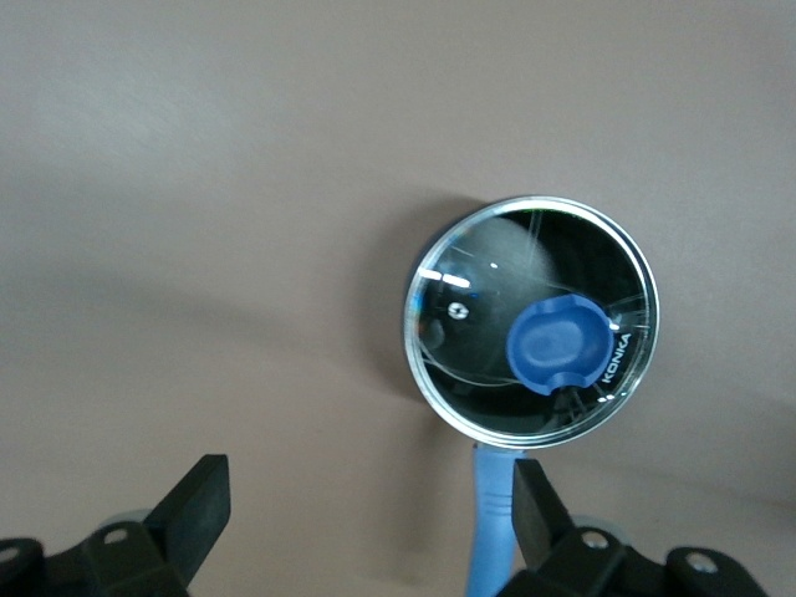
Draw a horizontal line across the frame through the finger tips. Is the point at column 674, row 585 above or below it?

Below.

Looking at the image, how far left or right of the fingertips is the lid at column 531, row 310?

Right: 0.082m.

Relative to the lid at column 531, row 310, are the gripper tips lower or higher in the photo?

Lower.

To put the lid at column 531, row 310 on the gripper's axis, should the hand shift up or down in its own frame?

Up.

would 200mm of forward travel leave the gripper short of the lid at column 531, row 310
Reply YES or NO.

NO.

